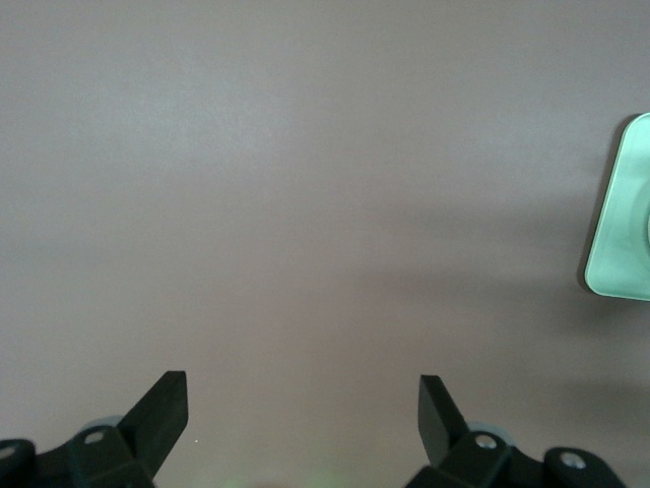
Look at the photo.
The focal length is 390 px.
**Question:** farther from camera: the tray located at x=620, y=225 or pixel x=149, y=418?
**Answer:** the tray located at x=620, y=225

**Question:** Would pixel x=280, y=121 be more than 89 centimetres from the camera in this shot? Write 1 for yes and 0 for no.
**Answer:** 0

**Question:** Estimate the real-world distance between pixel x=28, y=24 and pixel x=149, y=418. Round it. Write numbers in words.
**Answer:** sixty-four centimetres

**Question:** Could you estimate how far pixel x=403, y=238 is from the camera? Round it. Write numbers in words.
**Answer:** fifty-eight centimetres

